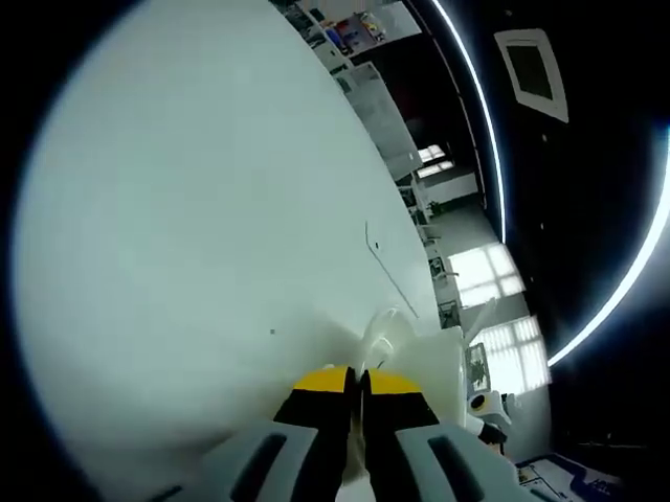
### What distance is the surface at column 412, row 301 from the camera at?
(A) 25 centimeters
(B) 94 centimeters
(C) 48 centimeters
C

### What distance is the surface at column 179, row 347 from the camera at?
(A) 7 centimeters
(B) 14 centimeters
A

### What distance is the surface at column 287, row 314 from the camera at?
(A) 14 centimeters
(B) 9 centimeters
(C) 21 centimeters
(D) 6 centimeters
A

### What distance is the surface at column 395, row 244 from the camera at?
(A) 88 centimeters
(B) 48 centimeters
B

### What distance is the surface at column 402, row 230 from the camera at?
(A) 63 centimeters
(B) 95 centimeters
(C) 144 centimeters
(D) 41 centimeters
A

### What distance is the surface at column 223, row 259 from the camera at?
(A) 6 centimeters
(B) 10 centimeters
B

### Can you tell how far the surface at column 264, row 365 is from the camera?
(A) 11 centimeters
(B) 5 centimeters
A

